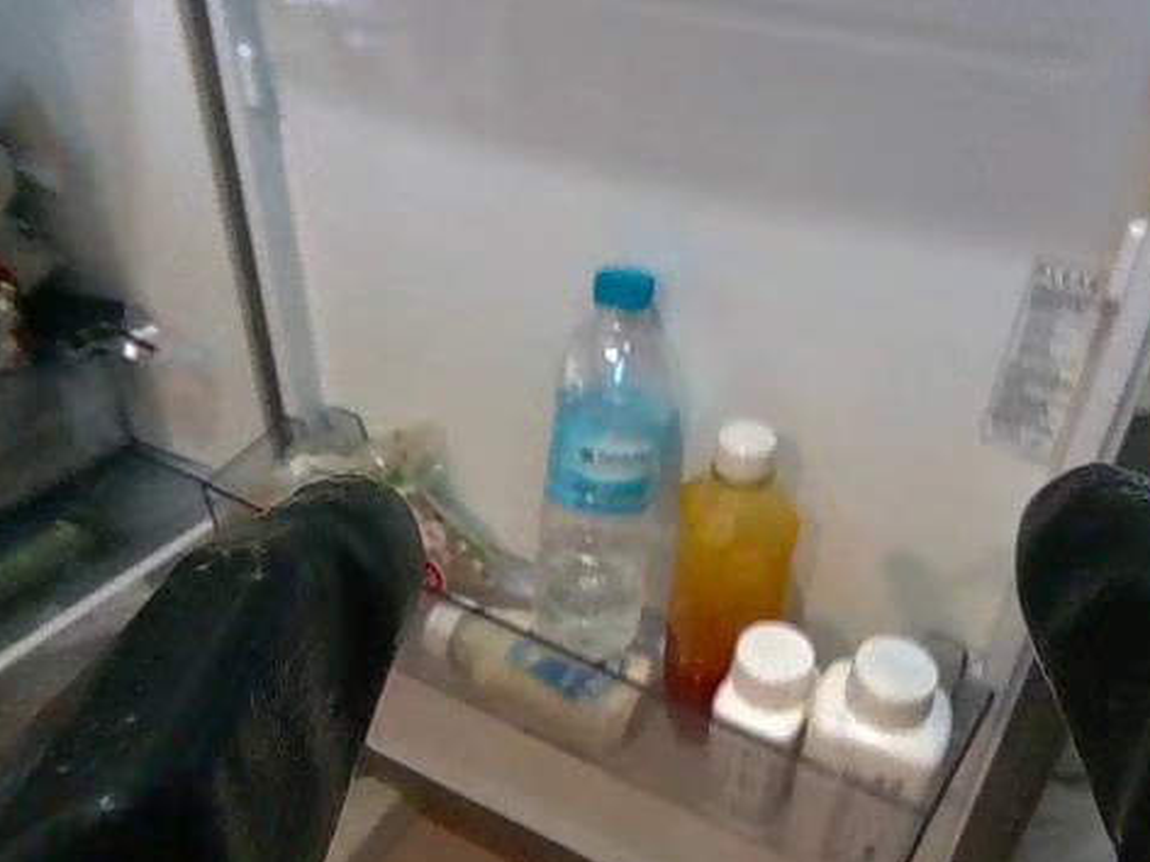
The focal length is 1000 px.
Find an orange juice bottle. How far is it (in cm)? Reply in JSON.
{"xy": [732, 558], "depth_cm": 50.2}
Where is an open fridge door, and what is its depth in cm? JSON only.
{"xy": [717, 120], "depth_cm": 44.9}
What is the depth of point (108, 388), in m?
0.77
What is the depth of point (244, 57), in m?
0.55
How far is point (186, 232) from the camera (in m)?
0.66
